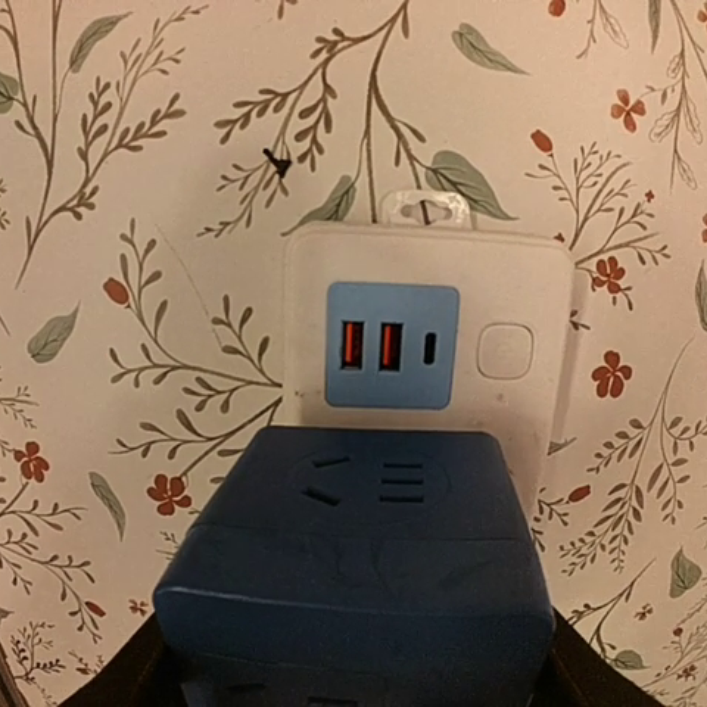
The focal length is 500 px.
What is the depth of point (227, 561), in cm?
6.9
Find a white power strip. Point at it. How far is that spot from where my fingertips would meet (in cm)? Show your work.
Where the fingertips would meet: pixel (351, 609), depth ~ 9.3 cm
White power strip: pixel (511, 280), depth ~ 12.5 cm
Forward = object depth - fingertip depth = 12.5 - 9.3 = 3.2 cm
Right of the fingertips ~ 4.2 cm
Down from the fingertips ~ -7.1 cm
Straight-line distance = sqrt(forward**2 + right**2 + down**2) = sqrt(3.2**2 + 4.2**2 + (-7.1)**2) = 8.8 cm
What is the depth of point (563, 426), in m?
0.17
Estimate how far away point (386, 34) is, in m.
0.14
